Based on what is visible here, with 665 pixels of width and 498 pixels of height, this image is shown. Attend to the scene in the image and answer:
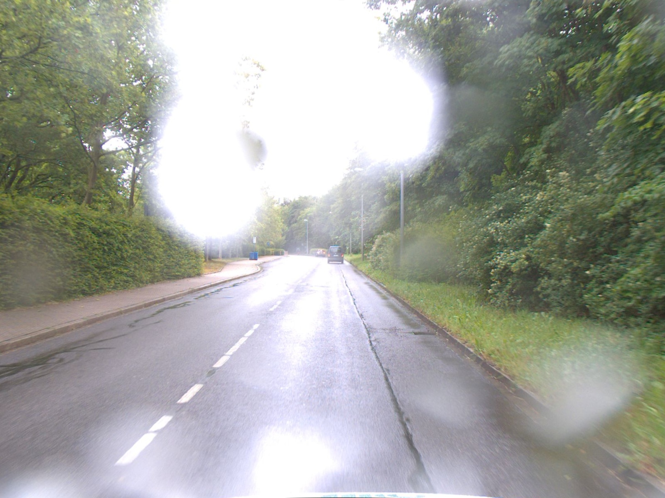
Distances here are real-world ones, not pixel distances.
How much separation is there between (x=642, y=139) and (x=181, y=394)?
21.8 feet

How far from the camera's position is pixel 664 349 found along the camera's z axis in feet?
24.2

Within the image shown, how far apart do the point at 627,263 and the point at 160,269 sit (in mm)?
20649

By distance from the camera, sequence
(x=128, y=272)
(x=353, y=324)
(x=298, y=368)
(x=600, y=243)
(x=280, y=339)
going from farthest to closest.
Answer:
(x=128, y=272) → (x=353, y=324) → (x=280, y=339) → (x=600, y=243) → (x=298, y=368)

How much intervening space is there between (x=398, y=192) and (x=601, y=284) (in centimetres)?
2011

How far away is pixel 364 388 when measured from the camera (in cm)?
742

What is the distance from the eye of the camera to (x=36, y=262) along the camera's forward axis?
16.0m

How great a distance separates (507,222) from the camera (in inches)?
469

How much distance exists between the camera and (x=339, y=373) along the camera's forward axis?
821 centimetres

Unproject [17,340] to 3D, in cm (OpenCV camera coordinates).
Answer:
(-505, 141, 1081)

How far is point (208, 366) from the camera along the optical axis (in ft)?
28.1

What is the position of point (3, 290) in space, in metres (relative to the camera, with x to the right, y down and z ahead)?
(-7.09, 0.85, 14.56)

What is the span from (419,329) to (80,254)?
10433mm

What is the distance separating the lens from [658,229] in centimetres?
786

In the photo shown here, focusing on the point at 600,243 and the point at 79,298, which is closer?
the point at 600,243

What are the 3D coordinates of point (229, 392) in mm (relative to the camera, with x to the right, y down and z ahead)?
(-1097, 1451, 7133)

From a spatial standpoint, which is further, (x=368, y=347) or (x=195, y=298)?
(x=195, y=298)

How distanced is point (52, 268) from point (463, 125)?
10.8 meters

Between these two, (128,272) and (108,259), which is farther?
(128,272)

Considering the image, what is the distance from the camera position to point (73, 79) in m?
19.3

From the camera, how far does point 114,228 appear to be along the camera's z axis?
2140 cm

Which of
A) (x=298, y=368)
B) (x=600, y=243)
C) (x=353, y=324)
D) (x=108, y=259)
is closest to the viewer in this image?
(x=298, y=368)

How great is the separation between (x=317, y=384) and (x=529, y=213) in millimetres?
6473
